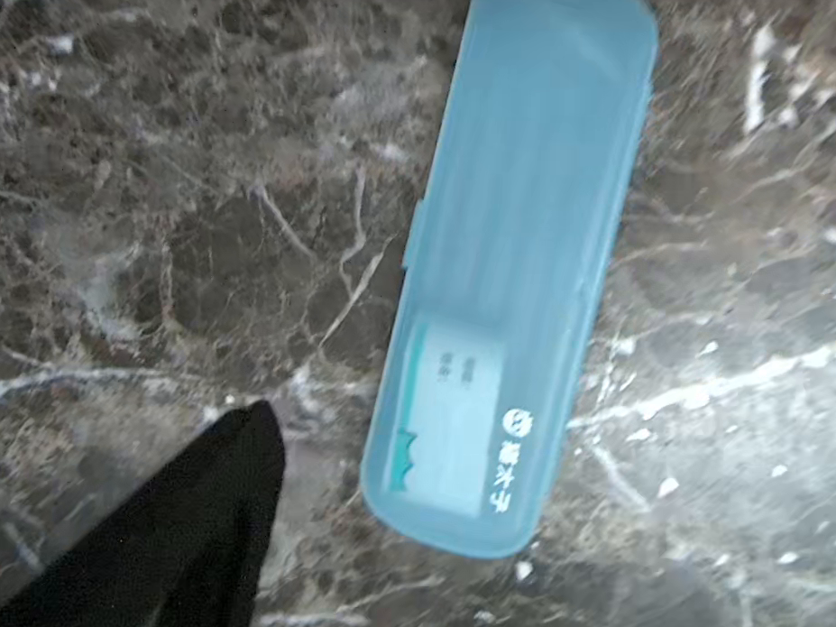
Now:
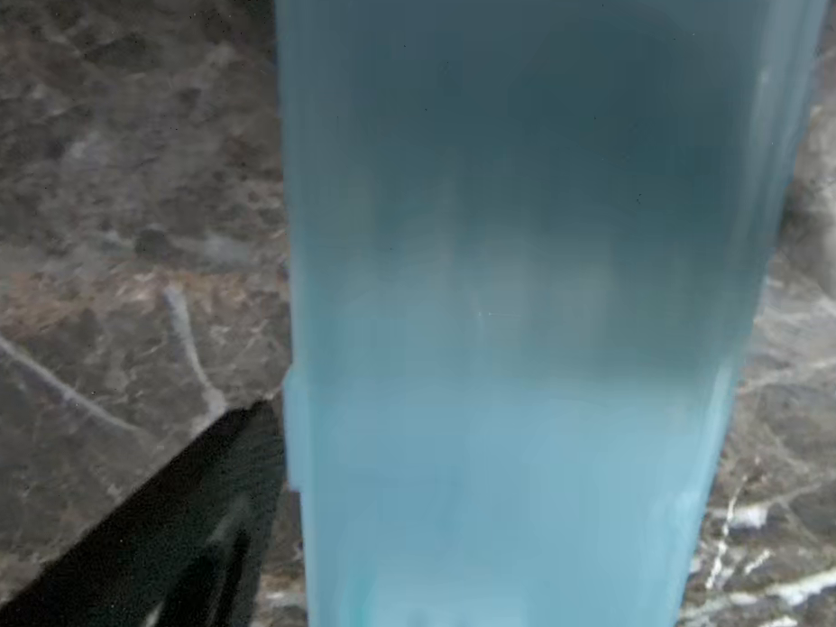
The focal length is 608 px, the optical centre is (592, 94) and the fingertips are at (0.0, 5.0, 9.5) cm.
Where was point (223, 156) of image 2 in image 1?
[407, 106]
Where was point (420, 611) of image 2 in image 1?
[450, 349]
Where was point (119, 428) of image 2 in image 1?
[303, 252]
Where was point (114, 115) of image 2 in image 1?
[366, 81]
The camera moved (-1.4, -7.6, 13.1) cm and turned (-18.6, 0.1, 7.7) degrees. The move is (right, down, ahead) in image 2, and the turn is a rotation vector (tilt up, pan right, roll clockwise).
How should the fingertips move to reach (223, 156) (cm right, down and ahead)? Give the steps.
Match in image 1: (407, 106)
Lens distortion: small
Without the rotation = (407, 106) rotated by (18.6, -0.1, -7.7) degrees = (388, -70)
Shift in y = -70 − 156 = -226 px
Pixels from centre = -70 − 94 = -164 px
Depth = (focal length × move down − pixels from centre × move ahead) ÷ shift = (608 × (-7.6) − (-164) × 13.1) ÷ (-226) = (-4620.8 − (-2148.4)) ÷ (-226) = -2472.4 ÷ (-226) = 10.9 cm
Right of the camera = (x − centre x) × depth ÷ focal length = (223 − 592) × 10.9 ÷ 608 = -6.6 cm
Down from the camera = (y − centre y) × depth ÷ focal length = (156 − 94) × 10.9 ÷ 608 = 1.1 cm
From the fingertips = (right, down, depth) − fingertips = (-6.6, 1.1, 10.9) − (0.0, 5.0, 9.5) = (-6.6, -3.9, 1.4) cm
Between the fingers? no
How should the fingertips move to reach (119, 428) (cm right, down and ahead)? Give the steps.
Match in image 1: (303, 252)
Lens distortion: small
Without the rotation = (303, 252) rotated by (18.6, -0.1, -7.7) degrees = (323, 87)
Shift in y = 87 − 428 = -341 px
Pixels from centre = 87 − 94 = -7 px
Depth = (focal length × move down − pixels from centre × move ahead) ÷ shift = (608 × (-7.6) − (-7) × 13.1) ÷ (-341) = (-4620.8 − (-91.7)) ÷ (-341) = -4529.1 ÷ (-341) = 13.3 cm
Right of the camera ≈ -10.4 cm
Down from the camera ≈ 6.9 cm
From the fingertips = (right, down, depth) − fingertips = (-10.4, 6.9, 13.3) − (0.0, 5.0, 9.5) = (-10.4, 1.9, 3.8) cm
Between the fingers? no
